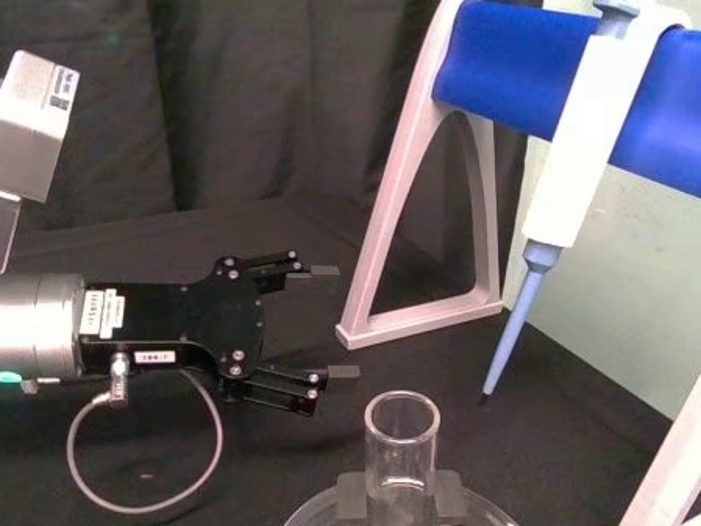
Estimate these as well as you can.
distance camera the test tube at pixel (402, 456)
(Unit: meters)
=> Around 0.137 meters
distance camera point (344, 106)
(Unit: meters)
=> Around 0.801 meters
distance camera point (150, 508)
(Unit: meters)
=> Around 0.331 meters
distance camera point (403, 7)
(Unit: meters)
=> Around 0.766 meters
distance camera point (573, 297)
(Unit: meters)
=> Around 0.907 meters
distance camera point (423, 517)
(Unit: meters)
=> Around 0.141 meters
